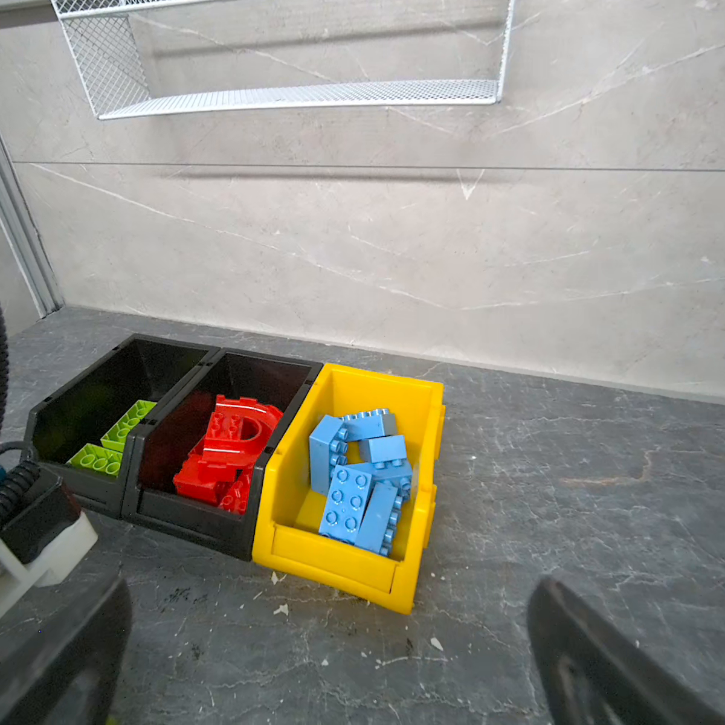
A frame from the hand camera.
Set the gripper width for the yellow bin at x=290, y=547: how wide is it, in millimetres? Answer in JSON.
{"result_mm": 124}
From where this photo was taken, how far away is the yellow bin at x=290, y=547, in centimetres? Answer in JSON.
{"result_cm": 29.6}
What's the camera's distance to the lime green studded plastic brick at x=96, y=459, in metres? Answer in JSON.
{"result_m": 0.398}
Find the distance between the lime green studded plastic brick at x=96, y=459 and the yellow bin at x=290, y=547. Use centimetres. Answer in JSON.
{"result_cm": 22.7}
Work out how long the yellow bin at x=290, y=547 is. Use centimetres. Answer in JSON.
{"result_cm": 18.0}
